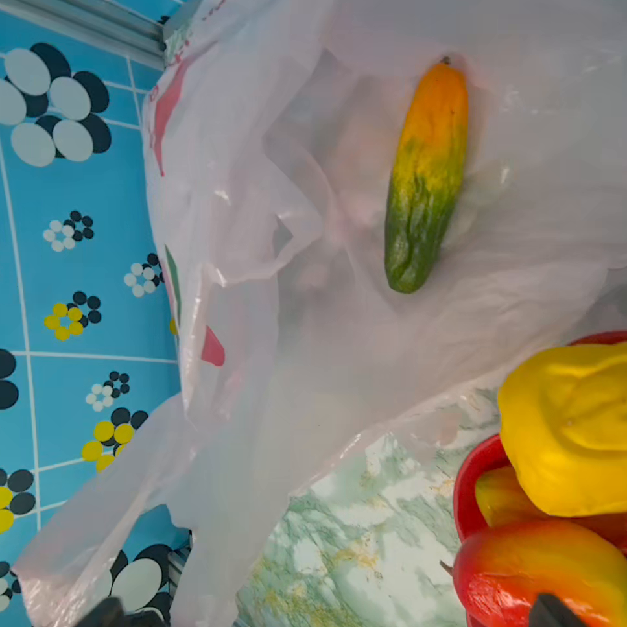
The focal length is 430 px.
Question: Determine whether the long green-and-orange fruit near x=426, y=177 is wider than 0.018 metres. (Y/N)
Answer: Y

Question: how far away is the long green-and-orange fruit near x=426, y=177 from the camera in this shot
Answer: 26 centimetres

